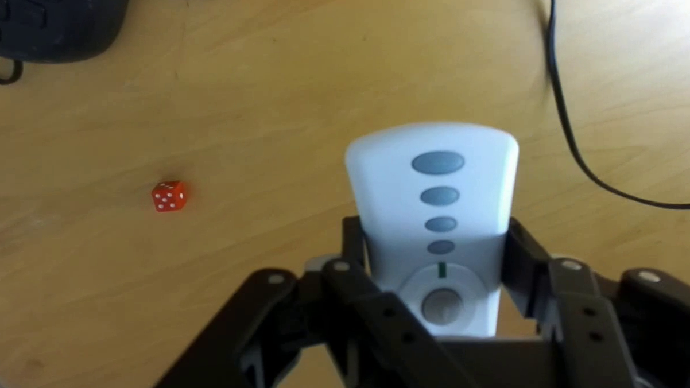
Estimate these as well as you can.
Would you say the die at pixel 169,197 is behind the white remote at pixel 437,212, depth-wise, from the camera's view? Yes
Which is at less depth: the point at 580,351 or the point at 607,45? Between the point at 580,351 and the point at 607,45, the one more in the foreground is the point at 580,351.
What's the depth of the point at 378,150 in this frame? From the lens, the point at 378,150 is about 13.9 cm away.
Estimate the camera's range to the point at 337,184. Looking through the camera, the point at 337,184 is about 29.0 cm away.
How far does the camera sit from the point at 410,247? The camera depth at the point at 410,247 is 14.7 cm.
